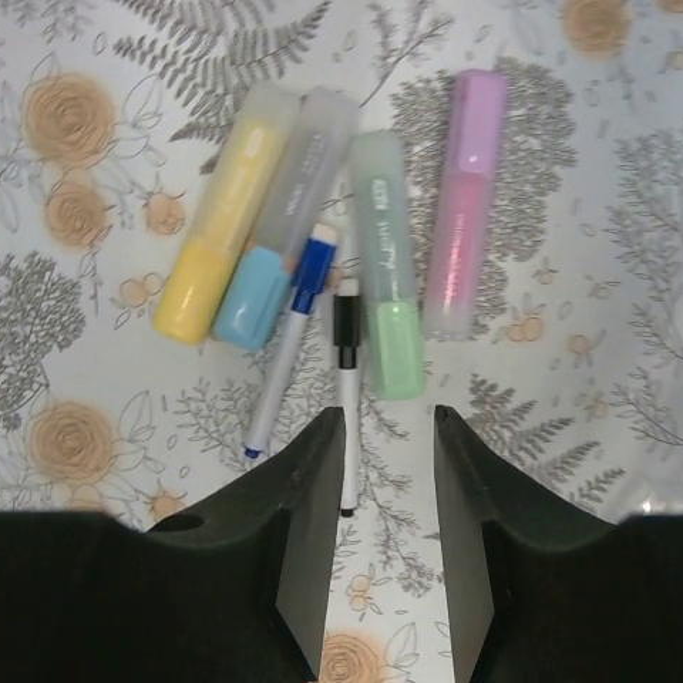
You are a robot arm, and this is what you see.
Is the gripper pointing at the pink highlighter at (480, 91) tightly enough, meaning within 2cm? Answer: nope
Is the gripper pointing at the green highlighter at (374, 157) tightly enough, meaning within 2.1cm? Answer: yep
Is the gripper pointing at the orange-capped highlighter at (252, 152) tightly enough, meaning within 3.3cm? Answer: nope
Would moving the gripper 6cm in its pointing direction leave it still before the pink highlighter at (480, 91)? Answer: yep
